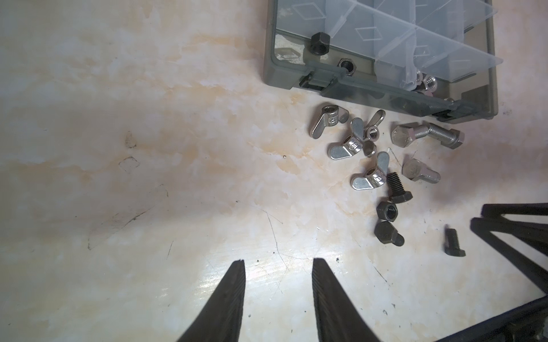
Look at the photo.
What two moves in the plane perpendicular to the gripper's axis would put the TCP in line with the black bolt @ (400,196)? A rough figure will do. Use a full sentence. The gripper should go 15 centimetres to the right and 4 centimetres down.
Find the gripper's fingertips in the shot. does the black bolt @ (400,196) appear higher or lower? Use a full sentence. In the shot, the black bolt @ (400,196) appears higher than the gripper's fingertips.
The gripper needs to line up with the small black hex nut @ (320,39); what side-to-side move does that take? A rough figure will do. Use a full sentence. In the left-right direction, the small black hex nut @ (320,39) is displaced from the claw by 5 centimetres to the right.
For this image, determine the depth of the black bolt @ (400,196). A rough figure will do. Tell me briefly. The camera depth at the black bolt @ (400,196) is 22 centimetres.
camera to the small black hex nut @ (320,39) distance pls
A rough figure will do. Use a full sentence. The distance from the camera to the small black hex nut @ (320,39) is 20 centimetres.
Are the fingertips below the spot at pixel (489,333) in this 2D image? No.
